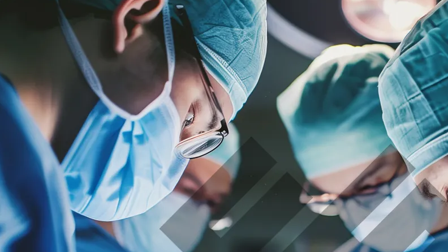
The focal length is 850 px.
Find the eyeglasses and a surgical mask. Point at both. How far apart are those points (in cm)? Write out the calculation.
Eyeglasses: at (220, 121), depth ~ 84.3 cm
Surgical mask: at (116, 134), depth ~ 79.1 cm
Offset across the image ~ 9.3 cm
Depth offset = 84.3 - 79.1 = 5.2 cm
Straight-line distance = sqrt(offset across the image**2 + depth offset**2) = sqrt(9.3**2 + 5.2**2) = 10.7 cm
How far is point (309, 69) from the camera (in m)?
0.908
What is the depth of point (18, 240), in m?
0.716
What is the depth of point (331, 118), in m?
0.905
